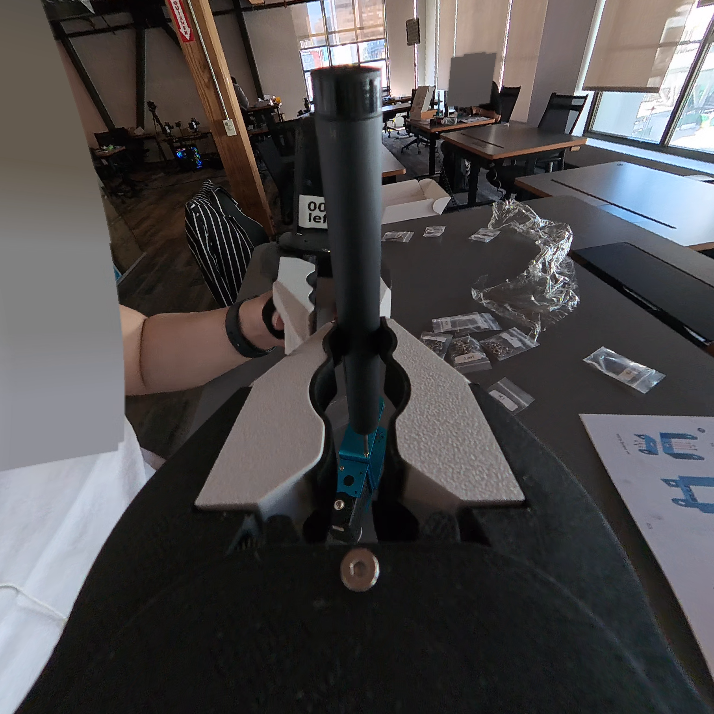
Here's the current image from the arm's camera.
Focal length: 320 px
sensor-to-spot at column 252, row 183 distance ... 3.3 metres
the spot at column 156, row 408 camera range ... 1.9 metres
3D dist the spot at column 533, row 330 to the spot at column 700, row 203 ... 1.9 metres
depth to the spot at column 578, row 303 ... 0.4 metres
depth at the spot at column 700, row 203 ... 1.5 metres
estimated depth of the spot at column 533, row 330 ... 0.4 metres
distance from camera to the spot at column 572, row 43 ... 3.7 metres
